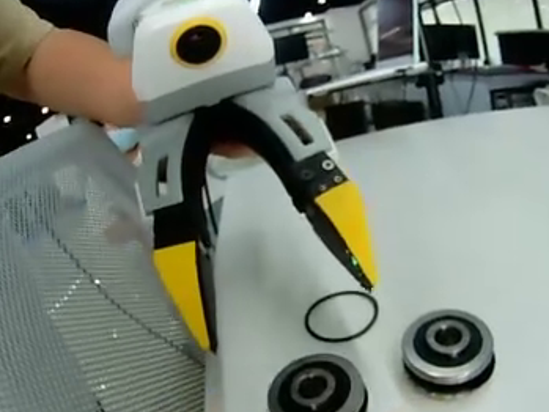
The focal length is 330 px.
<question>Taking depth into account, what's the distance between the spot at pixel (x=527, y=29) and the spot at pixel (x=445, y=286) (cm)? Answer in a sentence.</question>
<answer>I'd say 353.3 centimeters.</answer>
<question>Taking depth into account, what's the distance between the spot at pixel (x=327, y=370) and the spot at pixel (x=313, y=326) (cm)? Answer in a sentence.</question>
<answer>I'd say 5.5 centimeters.</answer>
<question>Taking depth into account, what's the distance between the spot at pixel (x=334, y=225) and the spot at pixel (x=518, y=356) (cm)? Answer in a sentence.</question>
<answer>I'd say 11.1 centimeters.</answer>
